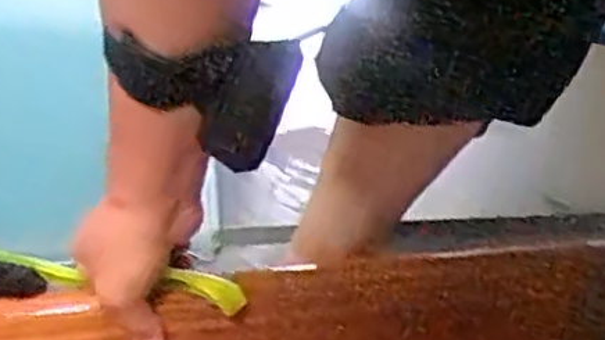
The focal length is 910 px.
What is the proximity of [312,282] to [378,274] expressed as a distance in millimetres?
46

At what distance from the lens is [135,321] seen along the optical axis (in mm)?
576

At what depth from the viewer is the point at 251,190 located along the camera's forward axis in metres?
0.98

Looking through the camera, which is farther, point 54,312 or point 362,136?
point 362,136

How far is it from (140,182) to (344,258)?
7.27 inches

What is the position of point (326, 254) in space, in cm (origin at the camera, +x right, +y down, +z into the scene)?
(1.7, 6.0, 64.5)

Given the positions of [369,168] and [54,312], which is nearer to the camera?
[54,312]

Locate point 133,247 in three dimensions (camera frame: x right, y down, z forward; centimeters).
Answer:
(-9.7, 4.5, 52.9)

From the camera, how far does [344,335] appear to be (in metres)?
0.62

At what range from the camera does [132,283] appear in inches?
21.18

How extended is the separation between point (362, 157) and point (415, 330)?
0.13 m

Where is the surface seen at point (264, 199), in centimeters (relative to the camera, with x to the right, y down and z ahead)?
(-4.1, 3.1, 99.1)

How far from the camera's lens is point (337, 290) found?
0.64 meters

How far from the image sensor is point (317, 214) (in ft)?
2.18

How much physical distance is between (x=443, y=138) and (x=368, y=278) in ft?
0.37

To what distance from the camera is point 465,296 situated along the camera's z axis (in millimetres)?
635

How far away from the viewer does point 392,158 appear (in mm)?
652

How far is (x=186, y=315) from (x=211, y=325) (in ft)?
0.07

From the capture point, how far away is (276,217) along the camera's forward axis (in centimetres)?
100.8

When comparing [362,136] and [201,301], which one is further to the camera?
[362,136]

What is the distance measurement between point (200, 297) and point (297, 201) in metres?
0.43
